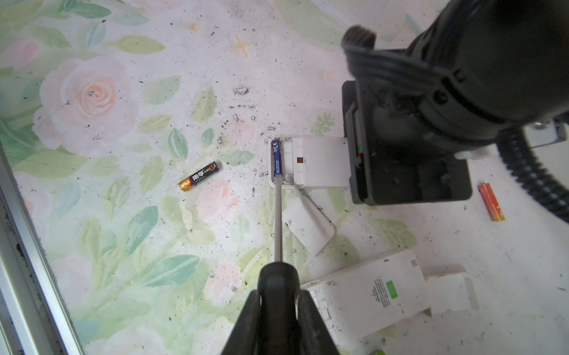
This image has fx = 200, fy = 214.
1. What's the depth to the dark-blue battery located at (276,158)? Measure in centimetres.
~20.3 cm
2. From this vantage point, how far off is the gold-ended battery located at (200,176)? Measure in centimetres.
~20.6 cm
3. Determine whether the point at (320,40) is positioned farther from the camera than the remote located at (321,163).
yes
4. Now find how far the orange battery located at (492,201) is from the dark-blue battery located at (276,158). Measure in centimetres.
~25.8 cm
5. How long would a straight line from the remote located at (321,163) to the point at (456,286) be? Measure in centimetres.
~19.3 cm
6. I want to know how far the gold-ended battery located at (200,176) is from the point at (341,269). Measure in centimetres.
~17.4 cm
